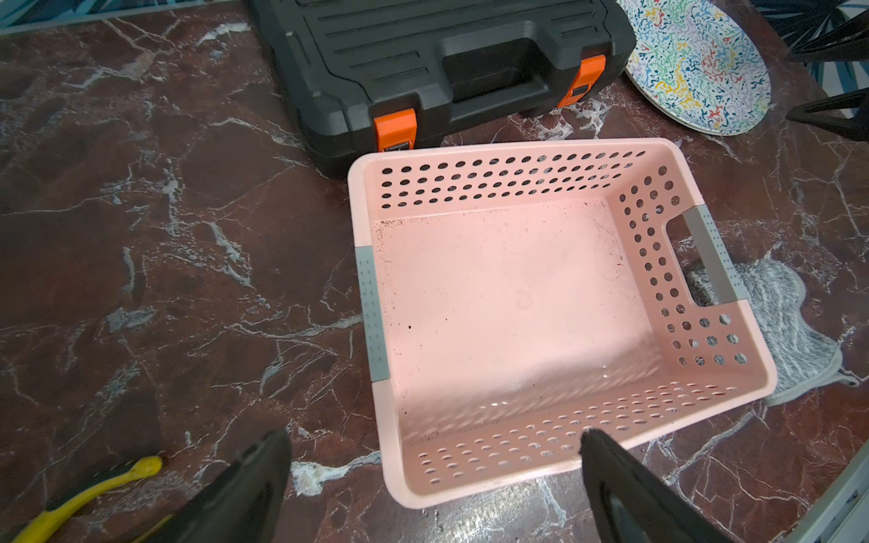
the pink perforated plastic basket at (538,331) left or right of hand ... right
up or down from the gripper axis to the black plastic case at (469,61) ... up
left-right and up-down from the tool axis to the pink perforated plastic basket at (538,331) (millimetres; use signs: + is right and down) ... 100, 91
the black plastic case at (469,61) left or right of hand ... right
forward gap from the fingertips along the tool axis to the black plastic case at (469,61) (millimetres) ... 282
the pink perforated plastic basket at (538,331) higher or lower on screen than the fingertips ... higher
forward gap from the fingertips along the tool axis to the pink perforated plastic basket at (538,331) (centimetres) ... 17
